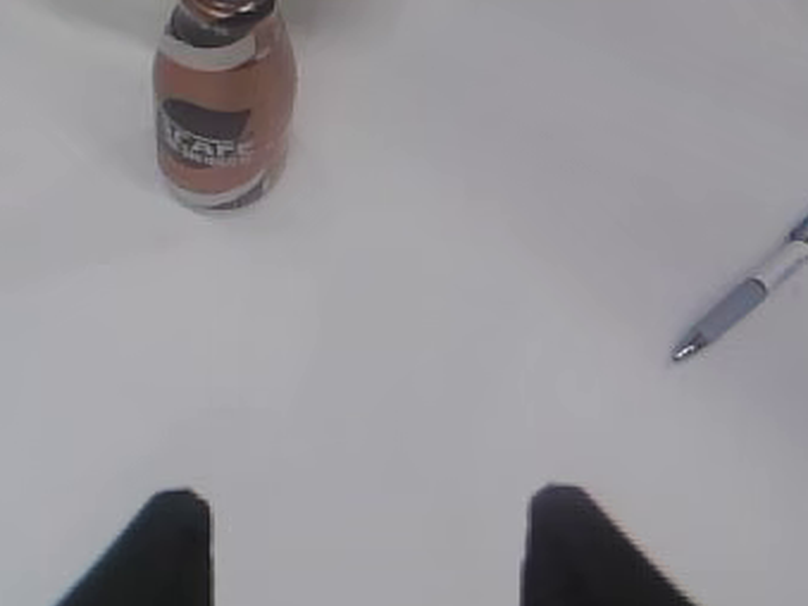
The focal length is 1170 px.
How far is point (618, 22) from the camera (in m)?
0.590
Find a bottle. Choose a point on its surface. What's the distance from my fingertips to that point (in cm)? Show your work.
Where the fingertips would meet: at (368, 572), depth ≈ 12.0 cm
Bottle: at (227, 75), depth ≈ 43.2 cm
Forward = object depth - fingertip depth = 43.2 - 12.0 = 31.2 cm
Right of the fingertips ≈ -4.6 cm
Down from the fingertips ≈ -10.1 cm
Straight-line distance = √(forward² + right² + down²) = √(31.2² + (-4.6)² + (-10.1)²) = 33.1 cm
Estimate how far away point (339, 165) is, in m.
0.540
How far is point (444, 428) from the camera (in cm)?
49.8
